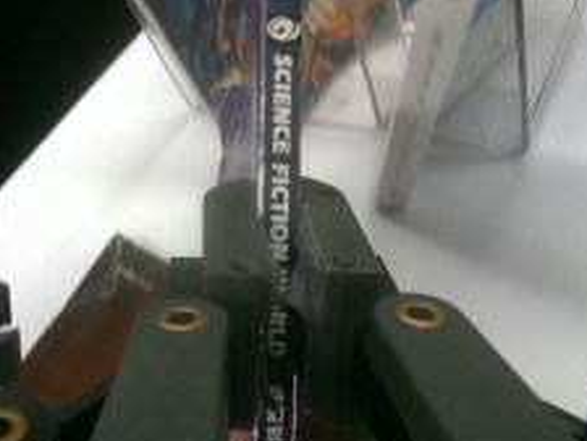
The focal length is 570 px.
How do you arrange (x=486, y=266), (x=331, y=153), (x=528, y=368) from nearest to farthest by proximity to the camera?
1. (x=528, y=368)
2. (x=486, y=266)
3. (x=331, y=153)

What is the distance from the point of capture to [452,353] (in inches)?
2.75

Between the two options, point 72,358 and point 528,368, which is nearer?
point 528,368

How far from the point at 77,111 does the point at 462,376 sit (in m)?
0.482

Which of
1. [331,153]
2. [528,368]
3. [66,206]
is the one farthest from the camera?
[66,206]

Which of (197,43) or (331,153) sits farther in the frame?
(331,153)

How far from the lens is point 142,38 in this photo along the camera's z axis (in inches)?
20.59

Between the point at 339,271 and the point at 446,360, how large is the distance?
1.9 cm

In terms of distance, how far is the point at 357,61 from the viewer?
392mm

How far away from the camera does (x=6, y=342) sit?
220 mm

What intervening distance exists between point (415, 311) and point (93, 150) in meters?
0.407

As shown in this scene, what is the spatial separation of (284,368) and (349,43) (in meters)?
0.329

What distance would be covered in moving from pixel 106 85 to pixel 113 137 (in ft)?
0.266

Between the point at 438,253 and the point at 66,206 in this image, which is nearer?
the point at 438,253

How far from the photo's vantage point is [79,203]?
40.6cm

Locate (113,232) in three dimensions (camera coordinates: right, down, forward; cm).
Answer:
(-12.3, 0.8, 37.7)

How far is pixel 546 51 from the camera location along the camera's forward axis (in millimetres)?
343

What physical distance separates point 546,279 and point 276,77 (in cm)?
21.8

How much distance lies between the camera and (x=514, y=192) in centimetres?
30.0

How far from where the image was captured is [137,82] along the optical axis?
0.477 m

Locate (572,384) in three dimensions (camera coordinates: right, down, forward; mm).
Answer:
(108, 64, 242)

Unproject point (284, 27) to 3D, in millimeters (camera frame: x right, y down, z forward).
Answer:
(-2, -30, 88)

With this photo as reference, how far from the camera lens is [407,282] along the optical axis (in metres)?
0.289
